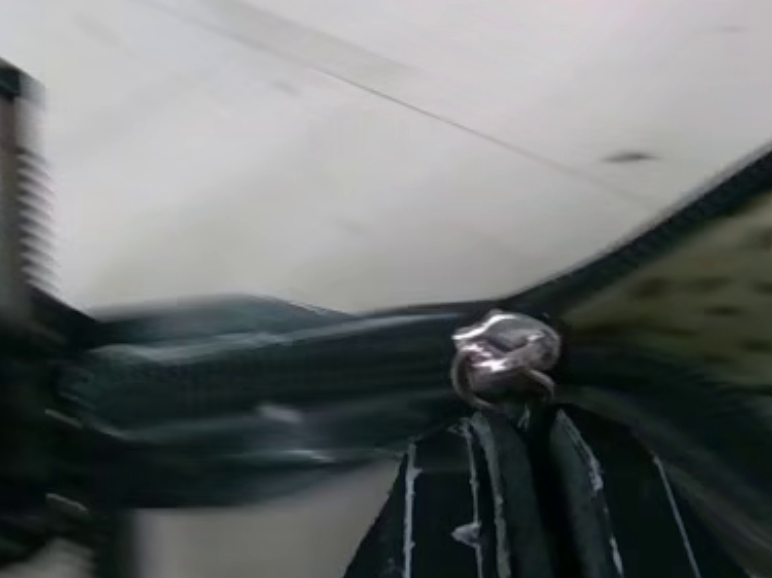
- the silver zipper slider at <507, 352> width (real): 1.2 cm
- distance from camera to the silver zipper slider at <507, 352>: 9.3 cm
